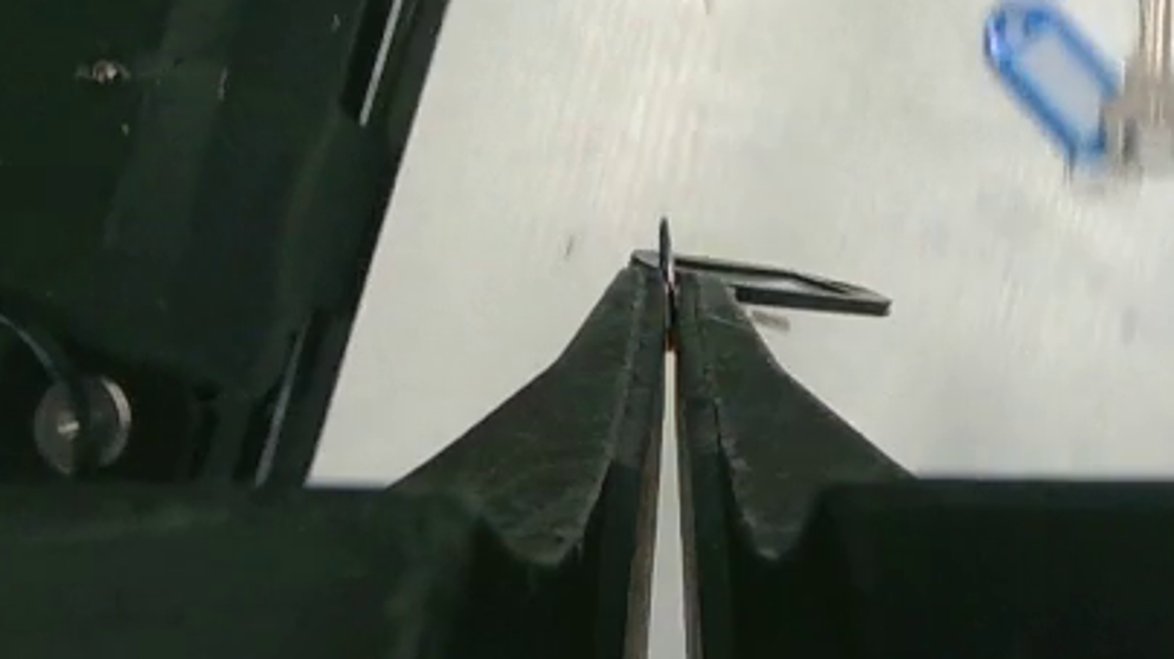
Could you tell me whether the blue-tagged key would fit into a gap 5 cm wide?
=> yes
Work out how long the blue-tagged key is. I need it in cm. A rough figure will do.
=> 4 cm
